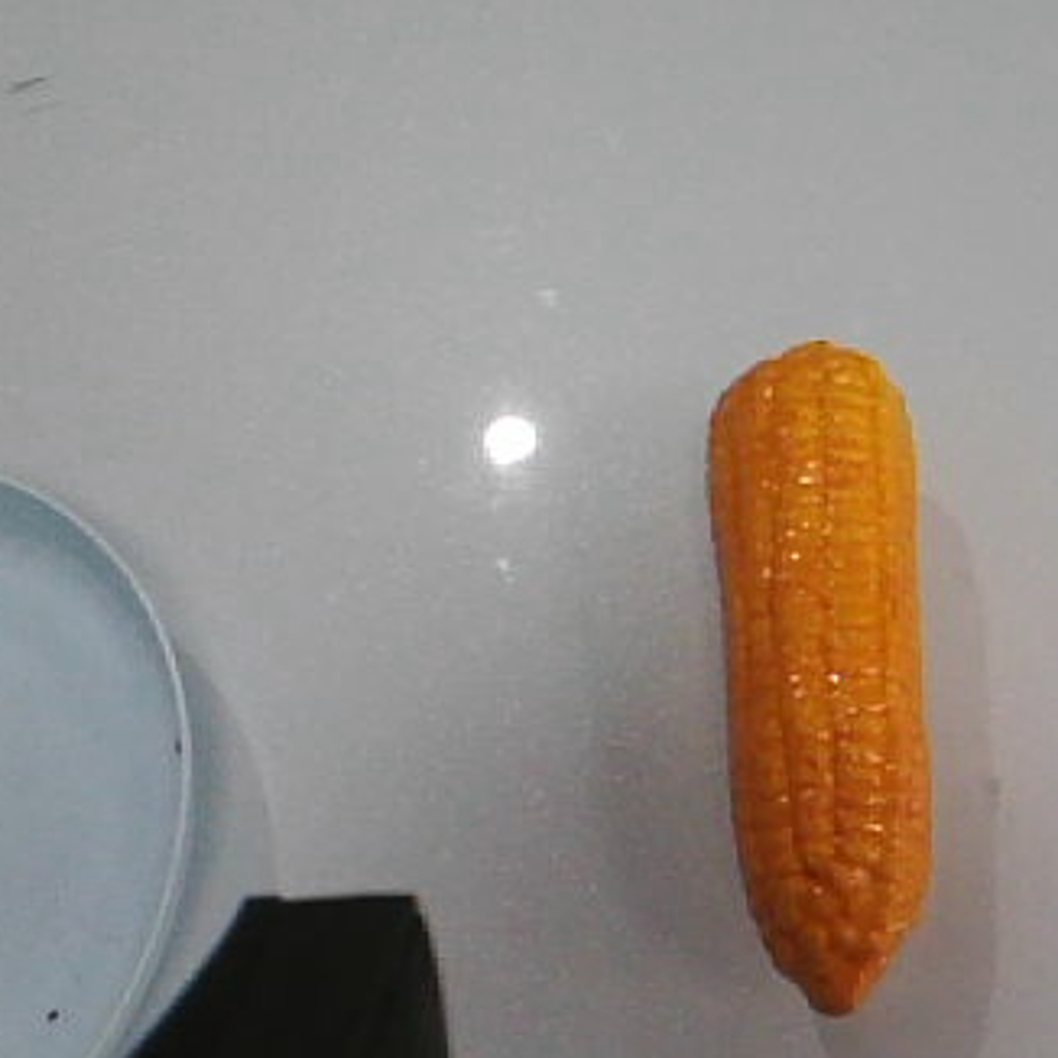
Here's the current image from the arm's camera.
Input: If something struck the corn on its left as seen in the photo, would the corn move toward the middle or the edge of the frame?
(a) the edge (b) the middle
Output: (a) the edge
Input: The corn should sit in the middle of the final image. Adding canvas is not allowed, only trimming: which side, left or right?
(a) left (b) right
Output: (a) left
